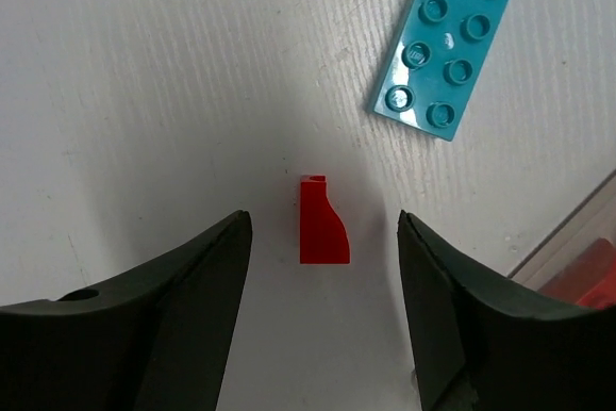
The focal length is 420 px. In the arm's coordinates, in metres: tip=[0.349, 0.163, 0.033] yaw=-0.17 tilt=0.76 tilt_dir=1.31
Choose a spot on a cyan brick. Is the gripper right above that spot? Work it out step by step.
Cyan brick: at (447, 36)
Spot straight below the gripper: (322, 216)
Gap right in the image ≈ 0.042 m
Gap up in the image ≈ 0.065 m
Image right, in the arm's axes = (cos(yaw), sin(yaw)) = (cos(-0.17), sin(-0.17)) = (0.986, -0.169)
Image up, in the arm's axes = (-sin(yaw), cos(yaw)) = (0.169, 0.986)
Move = gap right × image right + gap up × image up = 0.042 × (0.986, -0.169) + 0.065 × (0.169, 0.986) = (0.052, 0.057) m
New position = tip + move = (0.349, 0.163) + (0.052, 0.057) = (0.401, 0.220) m
Distance to move = √(0.052² + 0.057²) = 0.077 m
Lined up (within 0.02 m)? 0.077 ≥ 0.02, so no
